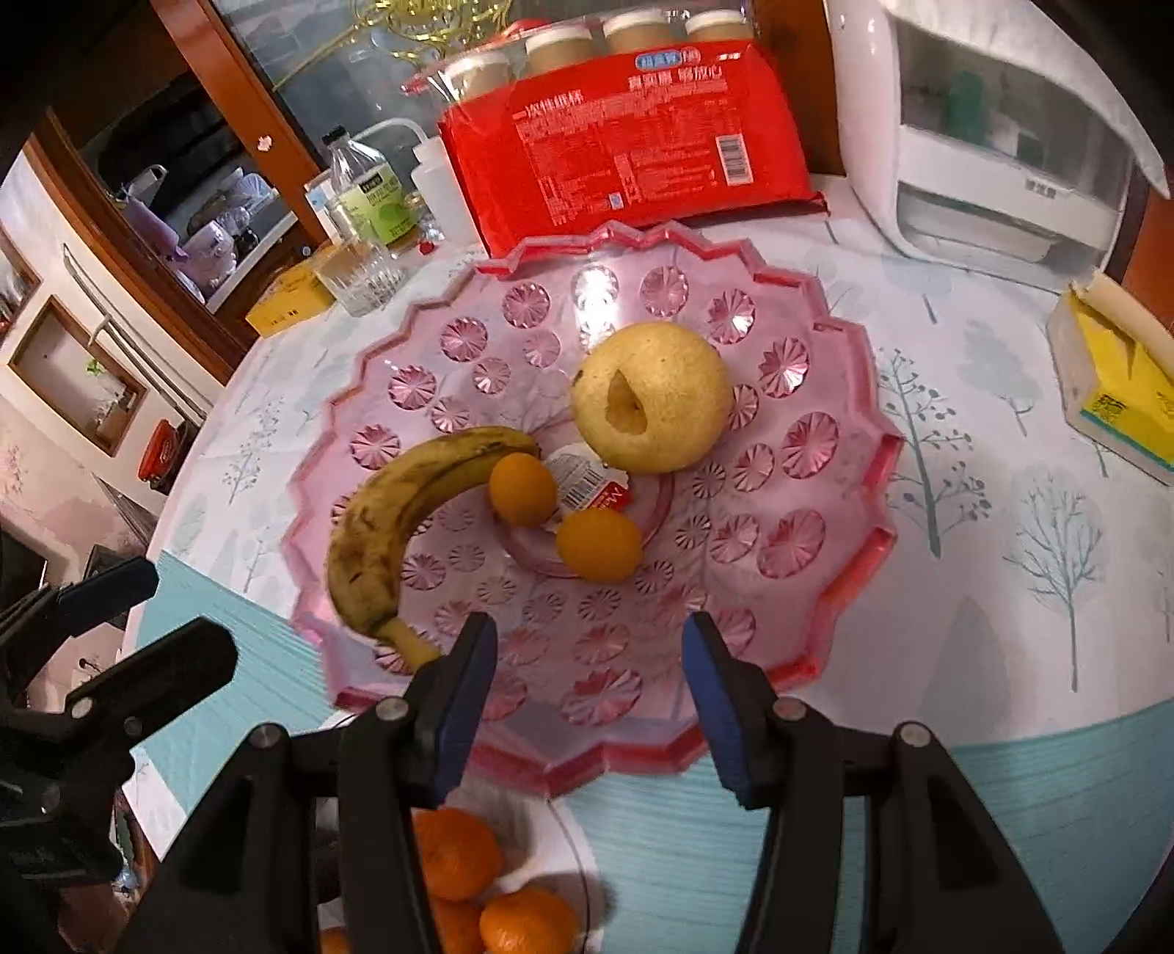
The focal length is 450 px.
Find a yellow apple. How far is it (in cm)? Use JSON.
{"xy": [650, 395], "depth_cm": 17.2}
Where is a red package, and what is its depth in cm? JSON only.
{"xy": [650, 137], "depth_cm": 25.0}
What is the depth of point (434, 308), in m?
0.247
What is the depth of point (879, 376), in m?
0.212
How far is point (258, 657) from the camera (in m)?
0.247
